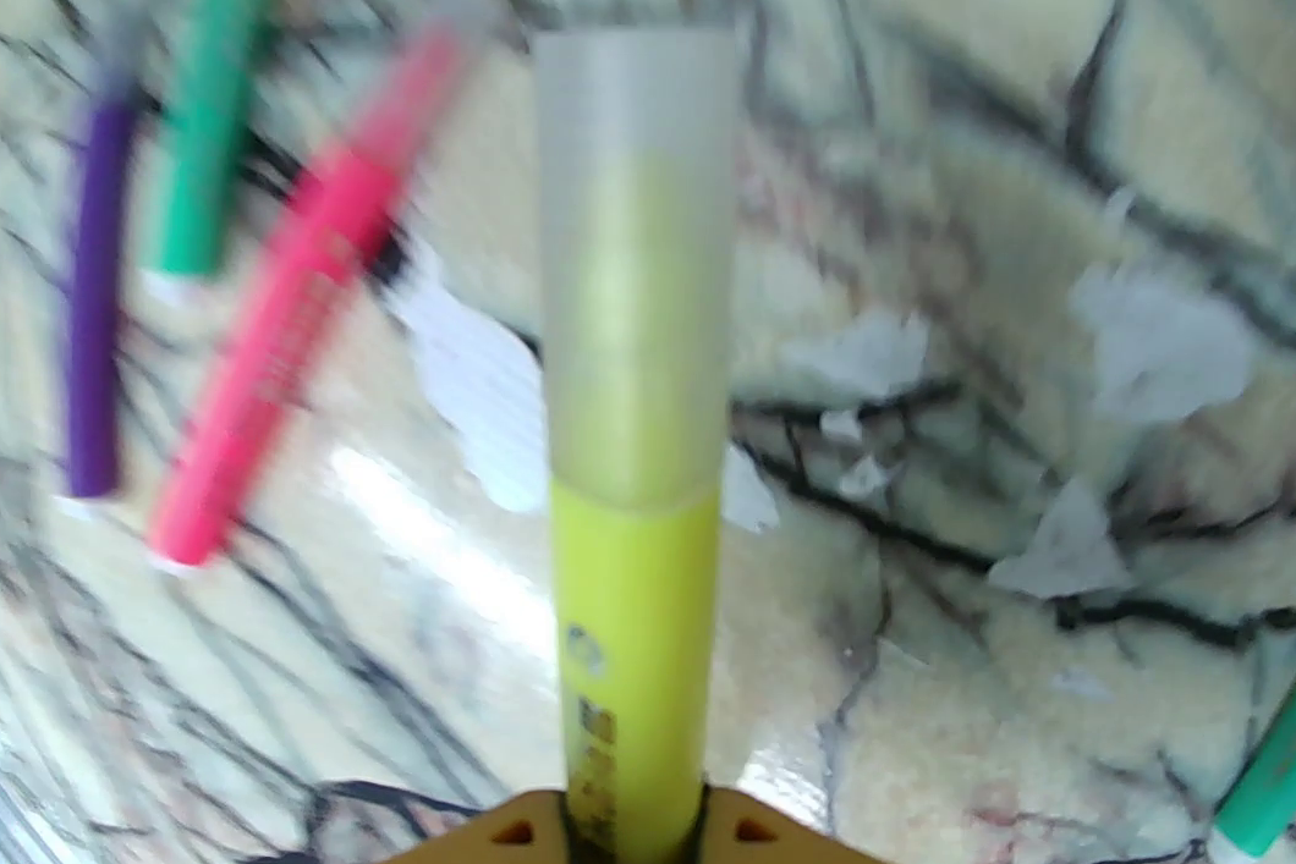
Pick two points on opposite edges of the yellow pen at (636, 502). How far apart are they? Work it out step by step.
Actual span ≈ 1.3 cm
Edges: (551, 505), (720, 500)
Span in the image = √((720 - 551)² + (505 - 500)²) = 169 px
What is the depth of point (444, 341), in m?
0.141
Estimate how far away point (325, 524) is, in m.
0.150
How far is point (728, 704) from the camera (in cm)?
13.2
